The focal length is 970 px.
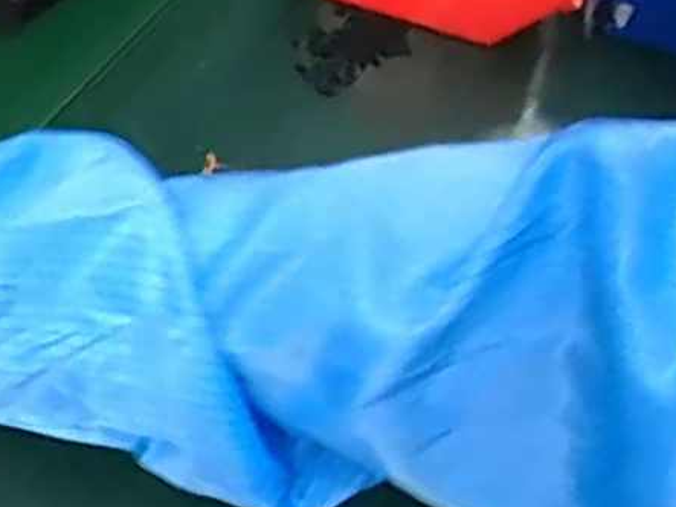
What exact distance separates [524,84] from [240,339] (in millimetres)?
282

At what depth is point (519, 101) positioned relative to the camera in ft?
1.755

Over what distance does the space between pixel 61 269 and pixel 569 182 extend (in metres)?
0.150

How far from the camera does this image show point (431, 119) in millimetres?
515

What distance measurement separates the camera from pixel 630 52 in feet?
1.791

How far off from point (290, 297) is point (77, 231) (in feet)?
0.228

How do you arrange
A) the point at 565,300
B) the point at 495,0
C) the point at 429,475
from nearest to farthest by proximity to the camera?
the point at 565,300
the point at 429,475
the point at 495,0

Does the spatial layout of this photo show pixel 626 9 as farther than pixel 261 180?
Yes

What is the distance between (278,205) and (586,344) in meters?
0.098

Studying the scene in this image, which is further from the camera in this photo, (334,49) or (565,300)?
(334,49)

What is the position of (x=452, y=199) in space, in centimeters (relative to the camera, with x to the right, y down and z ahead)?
(3.3, -1.7, 31.1)

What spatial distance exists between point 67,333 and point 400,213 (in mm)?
110

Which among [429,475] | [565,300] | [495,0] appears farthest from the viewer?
[495,0]

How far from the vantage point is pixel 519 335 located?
12.25 inches

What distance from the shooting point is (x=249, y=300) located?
304 mm

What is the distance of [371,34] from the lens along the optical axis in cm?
53.6

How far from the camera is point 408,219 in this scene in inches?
12.13

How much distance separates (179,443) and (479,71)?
0.299 m

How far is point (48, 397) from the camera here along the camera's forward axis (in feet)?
1.022

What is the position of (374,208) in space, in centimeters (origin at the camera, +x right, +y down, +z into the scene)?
(1.0, -1.4, 31.1)

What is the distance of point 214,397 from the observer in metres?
0.308

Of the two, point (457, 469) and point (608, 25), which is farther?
point (608, 25)

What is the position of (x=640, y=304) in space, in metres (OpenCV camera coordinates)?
(0.077, 0.013, 0.283)
